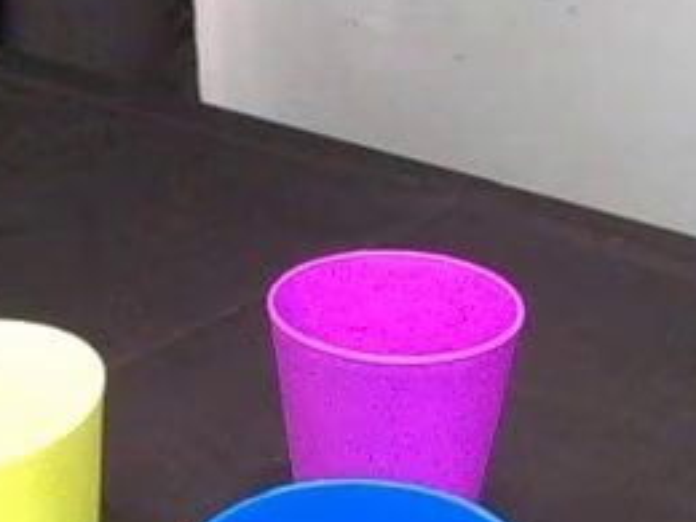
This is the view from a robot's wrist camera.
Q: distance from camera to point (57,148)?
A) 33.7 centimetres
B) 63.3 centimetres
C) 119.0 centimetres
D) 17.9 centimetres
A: B
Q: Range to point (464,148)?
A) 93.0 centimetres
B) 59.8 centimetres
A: A
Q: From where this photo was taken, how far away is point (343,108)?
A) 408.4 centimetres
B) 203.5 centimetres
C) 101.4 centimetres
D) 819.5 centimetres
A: C
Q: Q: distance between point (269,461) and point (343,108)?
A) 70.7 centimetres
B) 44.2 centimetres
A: A
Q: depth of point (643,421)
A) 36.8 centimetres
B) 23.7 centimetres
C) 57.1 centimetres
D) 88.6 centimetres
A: A
